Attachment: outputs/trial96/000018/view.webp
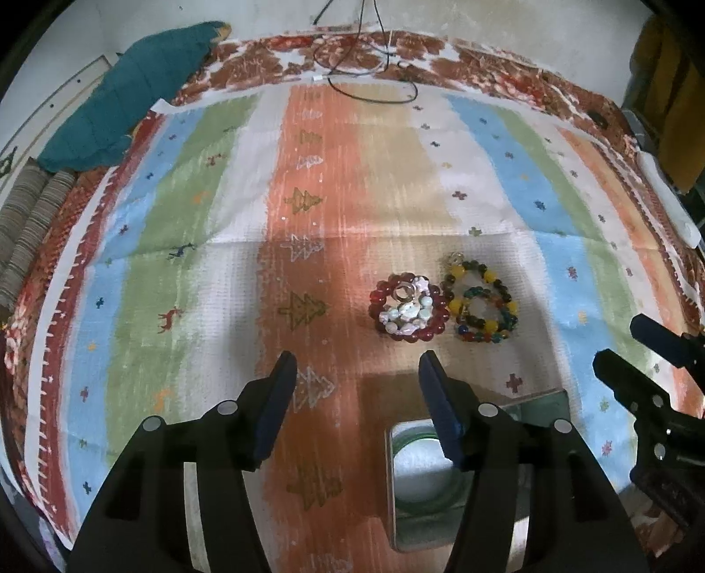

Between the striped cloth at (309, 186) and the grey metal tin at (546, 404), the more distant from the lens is the striped cloth.
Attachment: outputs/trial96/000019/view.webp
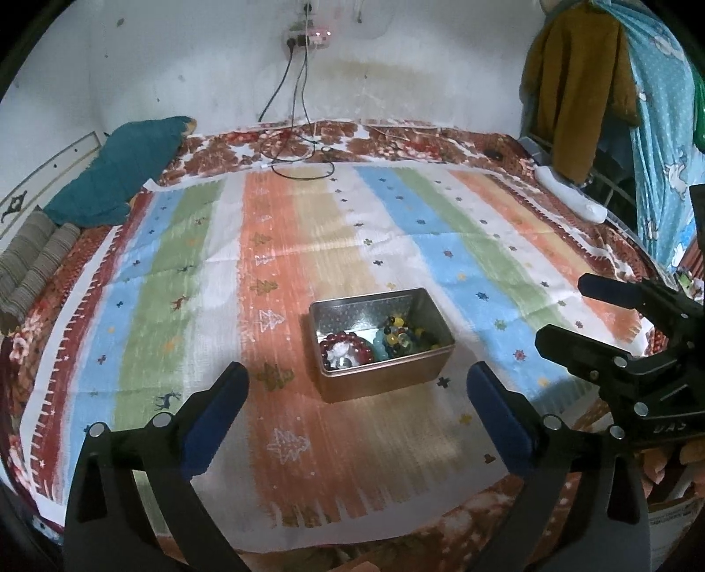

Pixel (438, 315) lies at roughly 29.7 cm from the camera.
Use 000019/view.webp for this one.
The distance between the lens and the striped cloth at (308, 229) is 50.6 cm.
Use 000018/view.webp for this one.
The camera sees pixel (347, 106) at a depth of 38.9 cm.
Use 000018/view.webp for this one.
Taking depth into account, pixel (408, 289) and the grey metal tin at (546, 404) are 16.2 cm apart.
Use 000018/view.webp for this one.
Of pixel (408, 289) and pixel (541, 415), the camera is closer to pixel (541, 415).
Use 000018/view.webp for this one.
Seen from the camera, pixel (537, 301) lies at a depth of 25.0 cm.
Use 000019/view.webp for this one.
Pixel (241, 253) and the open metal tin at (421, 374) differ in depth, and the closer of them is the open metal tin at (421, 374).
